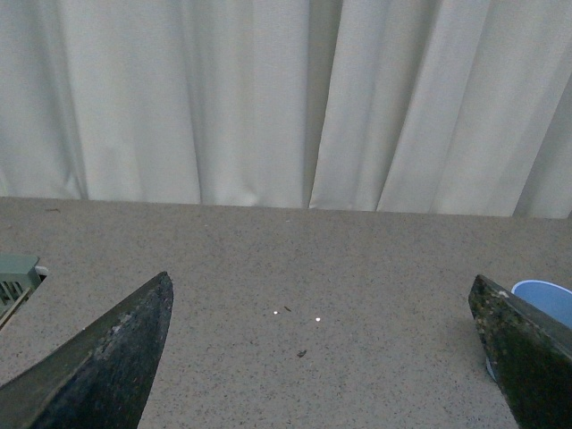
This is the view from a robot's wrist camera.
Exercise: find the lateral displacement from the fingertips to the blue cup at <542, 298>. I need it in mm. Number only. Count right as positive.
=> +261
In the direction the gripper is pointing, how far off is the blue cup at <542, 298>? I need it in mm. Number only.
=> 202
